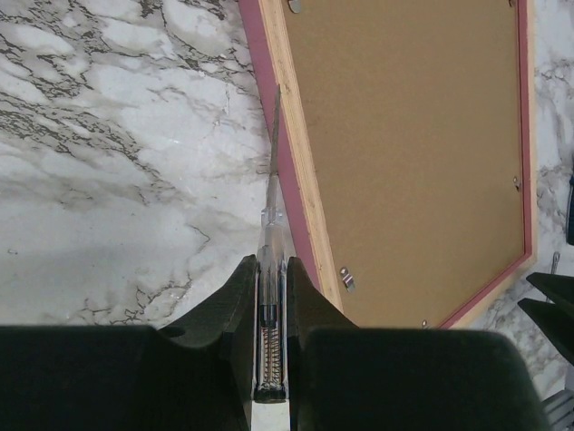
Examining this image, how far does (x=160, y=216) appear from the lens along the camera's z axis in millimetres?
193

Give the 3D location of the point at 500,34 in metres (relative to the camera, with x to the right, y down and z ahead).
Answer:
(0.212, -0.181, 0.351)

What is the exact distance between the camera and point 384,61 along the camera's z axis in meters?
0.264

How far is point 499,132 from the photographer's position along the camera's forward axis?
370 mm

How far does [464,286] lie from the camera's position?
36.6 centimetres

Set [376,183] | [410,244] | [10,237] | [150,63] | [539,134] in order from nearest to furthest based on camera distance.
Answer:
[10,237] < [150,63] < [376,183] < [410,244] < [539,134]

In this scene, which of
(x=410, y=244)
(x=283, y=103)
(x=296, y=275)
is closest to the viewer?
(x=296, y=275)

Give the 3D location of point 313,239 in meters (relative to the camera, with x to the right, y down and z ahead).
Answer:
(0.017, 0.015, 0.231)

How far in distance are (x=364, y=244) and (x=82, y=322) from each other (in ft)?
0.632

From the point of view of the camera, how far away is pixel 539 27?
420 mm

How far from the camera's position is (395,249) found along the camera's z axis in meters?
0.296

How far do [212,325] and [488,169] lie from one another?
0.373m

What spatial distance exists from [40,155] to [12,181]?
0.016 m

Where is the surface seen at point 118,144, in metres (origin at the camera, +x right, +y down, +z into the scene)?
(-0.084, -0.035, 0.178)

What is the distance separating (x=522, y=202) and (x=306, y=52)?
34.4cm

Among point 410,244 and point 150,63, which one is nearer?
point 150,63

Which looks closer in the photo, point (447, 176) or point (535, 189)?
point (447, 176)

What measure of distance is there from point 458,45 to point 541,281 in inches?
10.15

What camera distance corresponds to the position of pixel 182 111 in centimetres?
19.4

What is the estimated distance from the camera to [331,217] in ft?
0.826

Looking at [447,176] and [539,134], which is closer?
[447,176]

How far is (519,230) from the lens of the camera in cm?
42.2

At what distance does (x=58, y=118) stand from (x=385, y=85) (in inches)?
8.46
